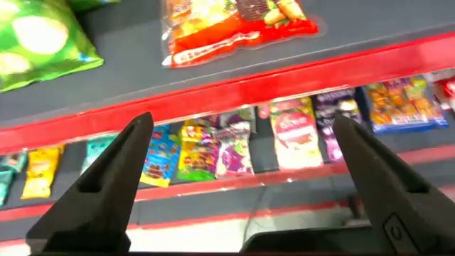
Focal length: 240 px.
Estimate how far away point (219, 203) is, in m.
1.00
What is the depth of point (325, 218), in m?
0.94
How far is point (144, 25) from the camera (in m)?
0.35
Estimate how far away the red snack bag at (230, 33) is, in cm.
29.3
